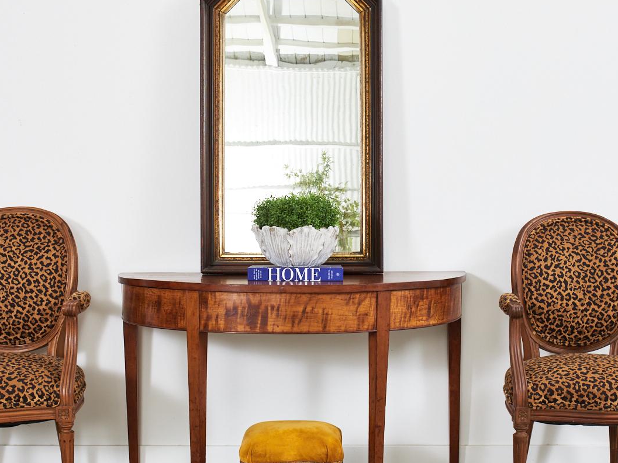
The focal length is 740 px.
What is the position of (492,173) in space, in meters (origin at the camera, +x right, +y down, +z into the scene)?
(0.76, -0.24, 3.09)

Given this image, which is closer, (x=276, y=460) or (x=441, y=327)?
(x=276, y=460)

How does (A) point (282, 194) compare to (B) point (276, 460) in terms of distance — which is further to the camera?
(A) point (282, 194)

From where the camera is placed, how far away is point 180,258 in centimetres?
309

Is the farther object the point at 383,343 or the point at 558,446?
the point at 558,446

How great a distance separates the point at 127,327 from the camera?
2.98m

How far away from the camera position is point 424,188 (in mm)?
3087

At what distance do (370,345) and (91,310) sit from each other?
1.28 metres

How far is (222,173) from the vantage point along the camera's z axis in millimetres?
3022

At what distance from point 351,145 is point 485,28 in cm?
75

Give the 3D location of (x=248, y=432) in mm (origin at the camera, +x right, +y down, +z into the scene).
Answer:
(-202, 667, 2440)

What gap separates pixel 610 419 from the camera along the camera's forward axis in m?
2.39

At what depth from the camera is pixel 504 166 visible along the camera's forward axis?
3.09m

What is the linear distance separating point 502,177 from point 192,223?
4.29ft

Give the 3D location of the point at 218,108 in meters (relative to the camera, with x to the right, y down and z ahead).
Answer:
(-0.37, -0.50, 3.02)

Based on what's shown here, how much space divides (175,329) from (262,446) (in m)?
0.49

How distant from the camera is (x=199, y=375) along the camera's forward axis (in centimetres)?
250

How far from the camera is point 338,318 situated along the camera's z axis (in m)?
2.42

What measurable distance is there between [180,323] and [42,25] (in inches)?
57.9

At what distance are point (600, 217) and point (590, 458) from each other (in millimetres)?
1001

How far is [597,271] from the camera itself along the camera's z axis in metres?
2.88
